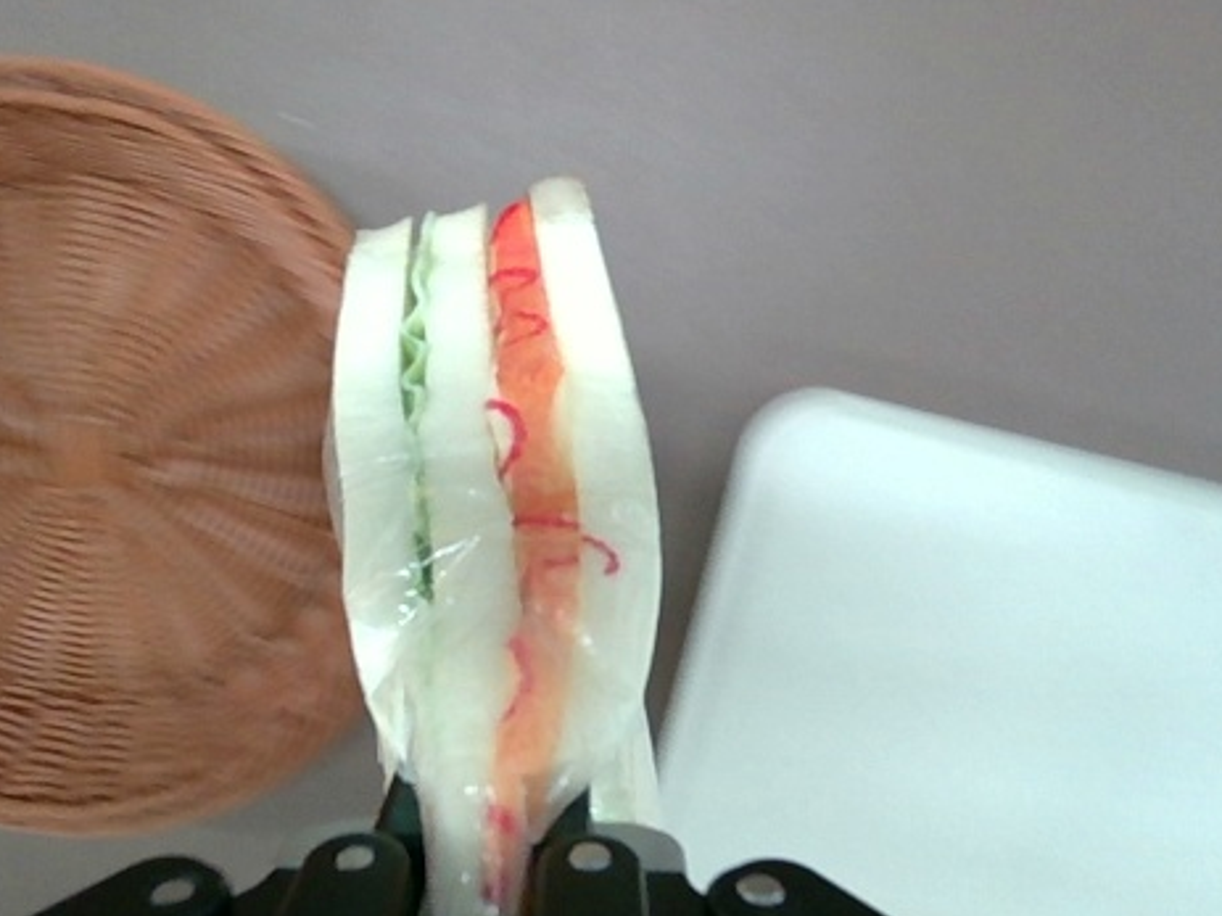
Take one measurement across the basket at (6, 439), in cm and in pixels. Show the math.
Real span ≈ 29.2 cm
Edge pixels: (43, 62), (43, 830)
Apparent span = 830 − 62 = 768 px
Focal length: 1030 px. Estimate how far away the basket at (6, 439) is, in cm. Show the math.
Depth = focal length × real span / apparent span = 1030 × 29.2 / 768 = 39.2 cm
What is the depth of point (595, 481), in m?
0.140
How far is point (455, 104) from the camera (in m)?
0.410
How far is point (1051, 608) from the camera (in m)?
0.440
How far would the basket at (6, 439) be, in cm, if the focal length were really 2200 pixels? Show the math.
Depth = focal length × real span / apparent span = 2200 × 29.2 / 768 = 83.6 cm
